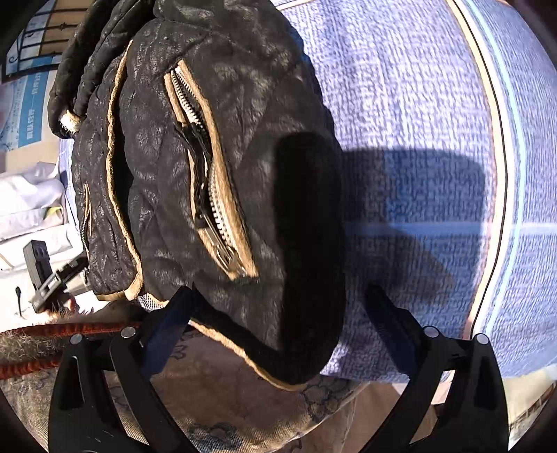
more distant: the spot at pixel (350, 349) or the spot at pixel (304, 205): spot at pixel (350, 349)
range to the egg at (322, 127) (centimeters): not in this picture
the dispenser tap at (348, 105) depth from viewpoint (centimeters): not in view
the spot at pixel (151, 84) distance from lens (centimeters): 9.2
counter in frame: NO
